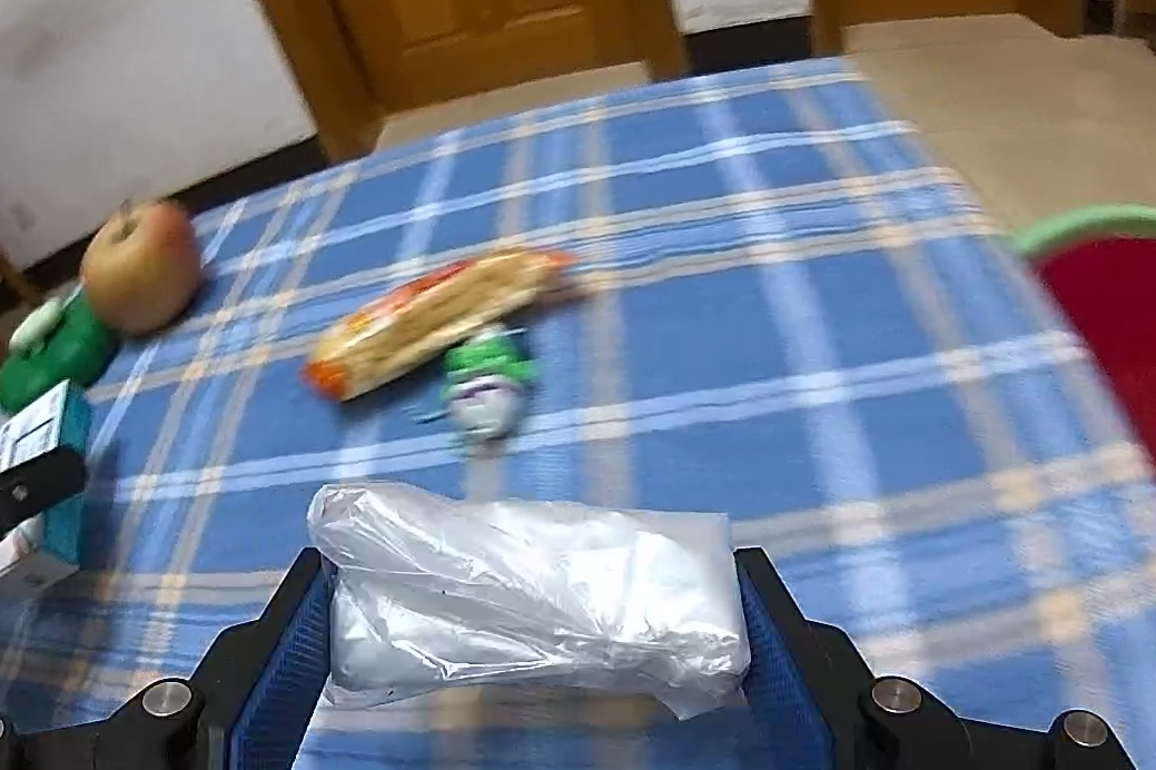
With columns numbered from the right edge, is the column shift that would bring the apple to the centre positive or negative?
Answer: Negative.
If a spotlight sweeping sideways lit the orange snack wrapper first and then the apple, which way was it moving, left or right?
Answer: Left.
